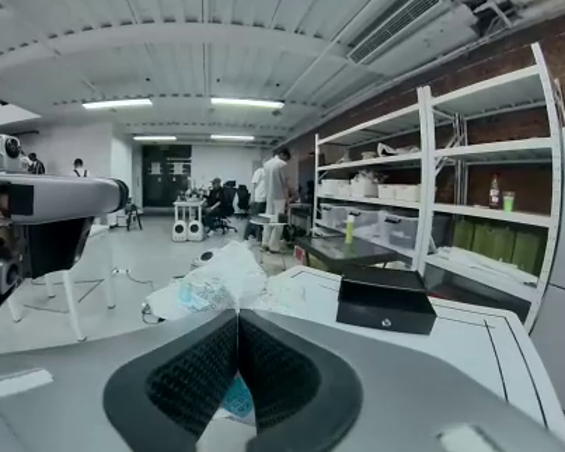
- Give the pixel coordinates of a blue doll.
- Blue doll not found
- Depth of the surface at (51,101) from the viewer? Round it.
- Roughly 2.2 m
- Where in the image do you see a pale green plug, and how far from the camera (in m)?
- Not in this picture
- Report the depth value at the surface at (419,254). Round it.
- Roughly 1.8 m
